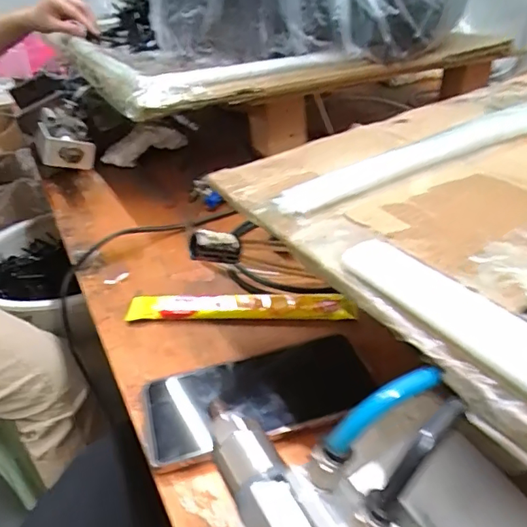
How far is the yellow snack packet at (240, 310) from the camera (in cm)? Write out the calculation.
Edges: (127, 308), (356, 307)
Actual size ~ 20.2 cm
Size in the image = sqrt((356 - 127)**2 + (308 - 307)**2) = 229 px
Focal length ~ 500 px
Distance from the camera = focal length * actual size / size in the image = 500 * 20.2 / 229 = 44.1 cm
